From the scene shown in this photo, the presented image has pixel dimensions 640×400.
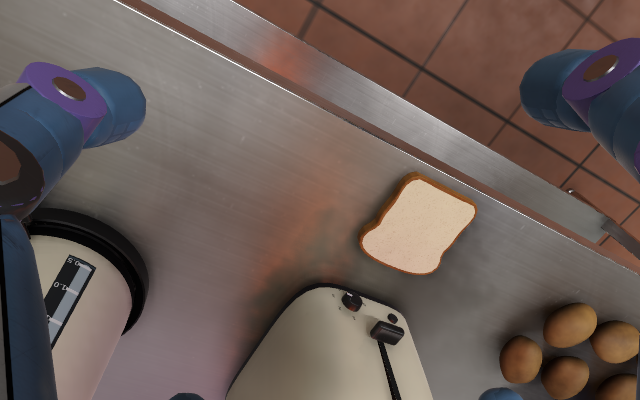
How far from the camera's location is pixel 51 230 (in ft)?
1.432

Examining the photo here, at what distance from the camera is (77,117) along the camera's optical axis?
0.107 meters

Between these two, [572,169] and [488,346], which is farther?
[572,169]

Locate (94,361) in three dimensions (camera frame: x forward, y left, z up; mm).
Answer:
(395, 198, -142)

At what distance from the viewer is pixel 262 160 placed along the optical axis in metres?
0.453

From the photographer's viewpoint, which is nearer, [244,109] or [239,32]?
[244,109]

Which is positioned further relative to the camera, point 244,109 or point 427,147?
point 427,147

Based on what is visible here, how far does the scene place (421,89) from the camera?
1277mm

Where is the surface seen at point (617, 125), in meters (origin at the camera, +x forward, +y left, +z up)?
(0.092, -0.061, 0.015)

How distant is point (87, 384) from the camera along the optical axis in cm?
38.3

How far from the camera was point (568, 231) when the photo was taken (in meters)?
0.591

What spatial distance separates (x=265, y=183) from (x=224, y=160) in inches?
1.90

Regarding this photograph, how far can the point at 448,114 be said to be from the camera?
132.6 cm

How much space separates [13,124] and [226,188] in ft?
1.240

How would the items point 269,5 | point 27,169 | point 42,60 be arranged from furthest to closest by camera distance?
point 269,5, point 42,60, point 27,169

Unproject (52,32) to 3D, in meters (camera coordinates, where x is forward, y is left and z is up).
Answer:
(0.371, 0.221, 0.138)

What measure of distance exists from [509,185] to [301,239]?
91.3 cm

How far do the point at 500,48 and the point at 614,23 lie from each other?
32.6 centimetres

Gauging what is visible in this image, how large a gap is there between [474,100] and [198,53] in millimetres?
1088

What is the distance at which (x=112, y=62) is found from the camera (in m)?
0.389

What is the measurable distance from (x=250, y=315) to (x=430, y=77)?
0.944 metres

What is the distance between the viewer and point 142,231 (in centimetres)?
47.7

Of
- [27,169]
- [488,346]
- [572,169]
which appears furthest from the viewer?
[572,169]
